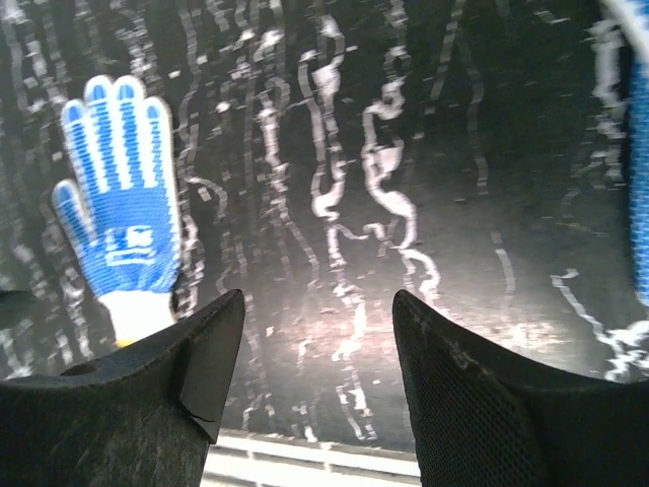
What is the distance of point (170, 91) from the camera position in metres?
0.293

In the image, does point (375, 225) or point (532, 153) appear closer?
point (532, 153)

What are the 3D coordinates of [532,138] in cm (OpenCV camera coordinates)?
(10.9, -5.8, 20.8)

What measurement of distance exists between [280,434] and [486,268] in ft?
0.683

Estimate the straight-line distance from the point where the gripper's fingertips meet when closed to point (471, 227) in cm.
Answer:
12.1

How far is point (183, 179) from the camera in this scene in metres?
0.305

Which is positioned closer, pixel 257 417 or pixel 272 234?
pixel 272 234

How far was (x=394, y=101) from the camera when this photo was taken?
0.760ft

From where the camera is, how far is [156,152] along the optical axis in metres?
0.306

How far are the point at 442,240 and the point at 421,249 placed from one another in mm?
14

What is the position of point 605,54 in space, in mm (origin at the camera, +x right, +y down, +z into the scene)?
(135, -93, 189)

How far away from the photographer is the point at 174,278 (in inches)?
12.63

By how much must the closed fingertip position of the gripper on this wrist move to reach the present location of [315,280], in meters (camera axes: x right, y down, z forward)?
(-0.004, 0.003, 0.127)

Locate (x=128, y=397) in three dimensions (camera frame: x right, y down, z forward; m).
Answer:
(-0.031, 0.024, 0.063)

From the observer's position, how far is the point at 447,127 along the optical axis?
22.3 cm

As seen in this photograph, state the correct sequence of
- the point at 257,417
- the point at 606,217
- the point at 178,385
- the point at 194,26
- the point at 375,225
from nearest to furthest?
the point at 178,385
the point at 606,217
the point at 375,225
the point at 194,26
the point at 257,417

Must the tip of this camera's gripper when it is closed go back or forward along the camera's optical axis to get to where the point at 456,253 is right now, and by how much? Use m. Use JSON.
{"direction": "forward", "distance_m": 0.085}

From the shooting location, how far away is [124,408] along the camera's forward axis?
0.061m

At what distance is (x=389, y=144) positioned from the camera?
238 millimetres

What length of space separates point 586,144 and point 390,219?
0.109 metres

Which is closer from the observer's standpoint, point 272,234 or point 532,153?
point 532,153

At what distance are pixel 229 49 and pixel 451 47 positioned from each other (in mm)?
146

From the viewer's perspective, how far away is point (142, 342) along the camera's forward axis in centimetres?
9.4

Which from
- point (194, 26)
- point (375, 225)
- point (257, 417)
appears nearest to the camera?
point (375, 225)

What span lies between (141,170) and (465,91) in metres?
0.245

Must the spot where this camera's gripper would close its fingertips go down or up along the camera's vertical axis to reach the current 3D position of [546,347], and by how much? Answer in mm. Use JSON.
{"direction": "down", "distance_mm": 37}

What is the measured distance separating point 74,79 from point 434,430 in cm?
38.1
